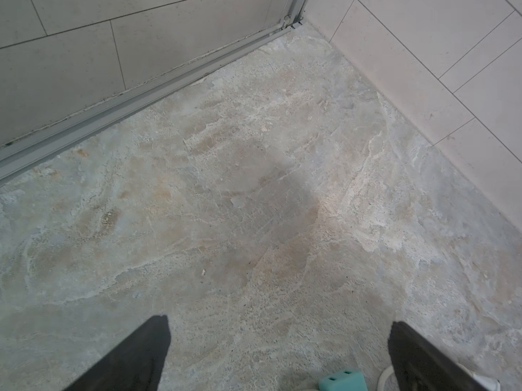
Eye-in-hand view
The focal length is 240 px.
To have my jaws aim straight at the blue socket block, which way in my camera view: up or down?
Down.

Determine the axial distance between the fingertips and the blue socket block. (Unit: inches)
~2.5 inches.

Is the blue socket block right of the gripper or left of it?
Right.

